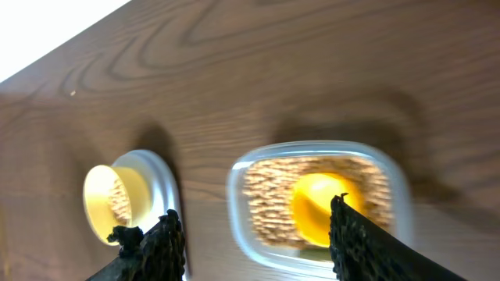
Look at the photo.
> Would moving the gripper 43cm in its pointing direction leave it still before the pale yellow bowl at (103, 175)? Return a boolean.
False
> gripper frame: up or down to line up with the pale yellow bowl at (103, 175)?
Shift down.
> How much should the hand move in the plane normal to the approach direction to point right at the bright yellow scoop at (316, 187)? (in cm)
You'd move 6.5cm to the right and 7.1cm down.
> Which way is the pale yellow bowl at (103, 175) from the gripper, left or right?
Left.
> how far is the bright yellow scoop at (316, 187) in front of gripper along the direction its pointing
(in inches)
5.1in.
